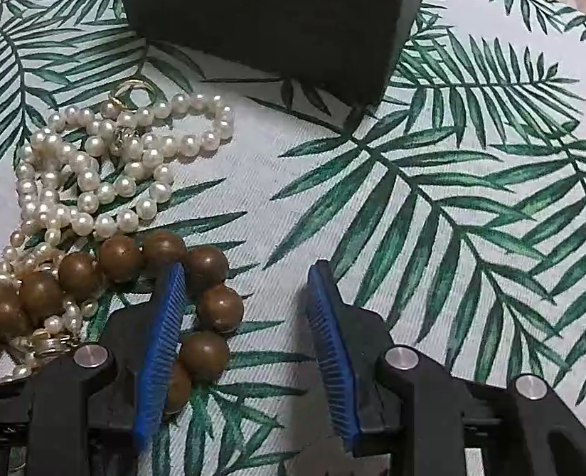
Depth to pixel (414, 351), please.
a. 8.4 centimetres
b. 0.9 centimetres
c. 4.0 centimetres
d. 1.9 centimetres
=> a
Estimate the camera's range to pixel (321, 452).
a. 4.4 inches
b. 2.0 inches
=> a
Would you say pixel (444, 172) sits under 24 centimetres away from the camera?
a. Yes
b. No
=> a
